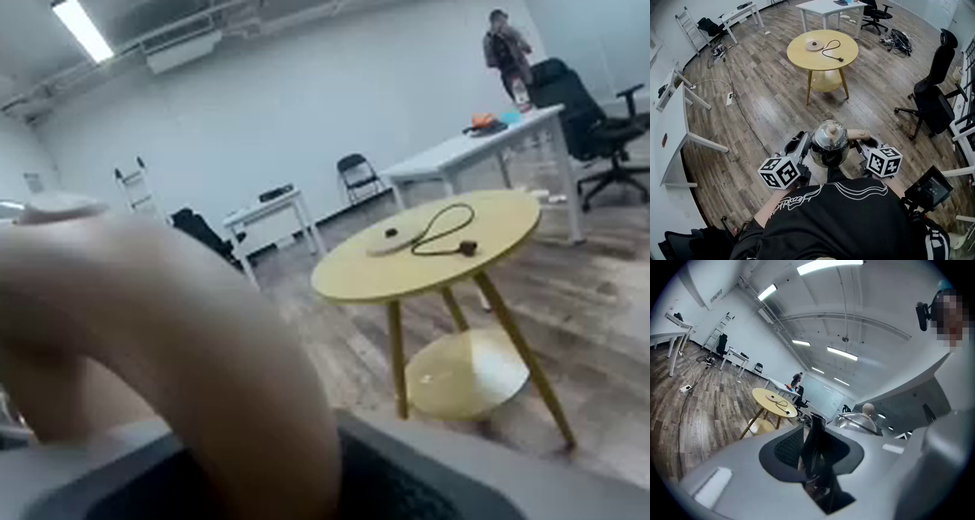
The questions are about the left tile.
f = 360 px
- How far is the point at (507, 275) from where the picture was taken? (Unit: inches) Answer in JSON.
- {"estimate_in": 78.3}
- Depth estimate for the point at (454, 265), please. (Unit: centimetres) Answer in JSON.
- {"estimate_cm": 73.0}
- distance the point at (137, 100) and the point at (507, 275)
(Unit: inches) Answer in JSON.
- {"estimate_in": 185.7}
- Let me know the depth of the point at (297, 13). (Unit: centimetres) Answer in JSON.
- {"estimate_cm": 418.8}
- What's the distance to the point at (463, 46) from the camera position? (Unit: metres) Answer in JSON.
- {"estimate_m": 5.454}
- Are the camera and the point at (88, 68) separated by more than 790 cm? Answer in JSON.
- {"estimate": false}
